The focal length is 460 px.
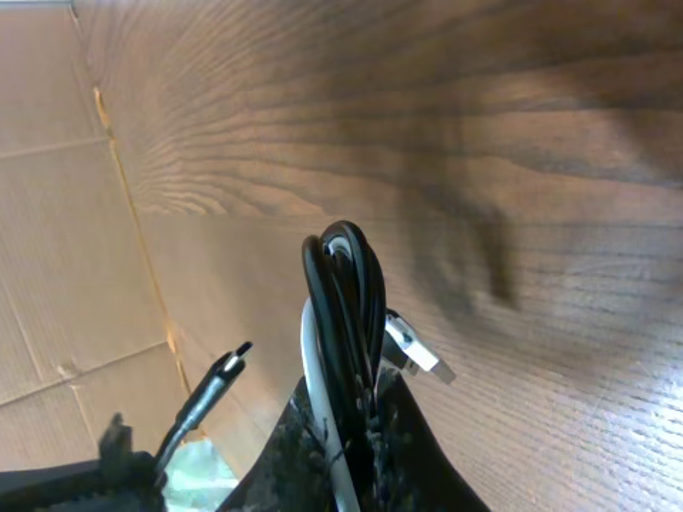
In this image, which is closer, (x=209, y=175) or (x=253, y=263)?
(x=253, y=263)

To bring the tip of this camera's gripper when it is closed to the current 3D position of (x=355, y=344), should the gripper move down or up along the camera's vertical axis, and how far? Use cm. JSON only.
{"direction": "up", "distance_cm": 1.8}

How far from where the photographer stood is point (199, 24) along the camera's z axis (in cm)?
31.7

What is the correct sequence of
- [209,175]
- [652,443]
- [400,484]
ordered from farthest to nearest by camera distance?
[209,175] > [652,443] > [400,484]

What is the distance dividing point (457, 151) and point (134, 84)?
50.0 cm

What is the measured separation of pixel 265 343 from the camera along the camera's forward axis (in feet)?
1.313

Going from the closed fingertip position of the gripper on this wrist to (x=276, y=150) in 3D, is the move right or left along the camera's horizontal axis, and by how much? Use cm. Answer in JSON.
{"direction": "left", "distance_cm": 3.8}

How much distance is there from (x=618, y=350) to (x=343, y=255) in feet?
0.279

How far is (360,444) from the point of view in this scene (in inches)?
3.05

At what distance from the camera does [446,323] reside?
7.45 inches

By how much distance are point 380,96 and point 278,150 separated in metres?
0.103

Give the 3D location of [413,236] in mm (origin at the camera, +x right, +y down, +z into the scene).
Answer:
(30, -8, 191)

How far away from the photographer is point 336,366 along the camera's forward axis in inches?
3.33

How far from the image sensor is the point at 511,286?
0.155 metres

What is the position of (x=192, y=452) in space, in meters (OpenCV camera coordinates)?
(-0.303, 0.402, 0.939)

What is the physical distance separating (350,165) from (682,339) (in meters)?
0.142

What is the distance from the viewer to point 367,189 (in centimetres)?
20.8

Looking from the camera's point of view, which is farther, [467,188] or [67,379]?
[67,379]

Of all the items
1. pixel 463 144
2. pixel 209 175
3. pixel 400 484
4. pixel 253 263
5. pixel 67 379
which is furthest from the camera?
pixel 67 379

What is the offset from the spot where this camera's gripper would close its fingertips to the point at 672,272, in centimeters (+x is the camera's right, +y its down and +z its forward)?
(8.1, -3.0, 1.7)

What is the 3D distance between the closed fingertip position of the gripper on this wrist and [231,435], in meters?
0.637

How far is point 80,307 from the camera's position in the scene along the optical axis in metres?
0.794

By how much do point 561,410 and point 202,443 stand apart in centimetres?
93.2

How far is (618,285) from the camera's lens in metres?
0.124

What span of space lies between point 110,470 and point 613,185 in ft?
0.544

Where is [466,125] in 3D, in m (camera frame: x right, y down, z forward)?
(0.041, -0.043, 0.152)
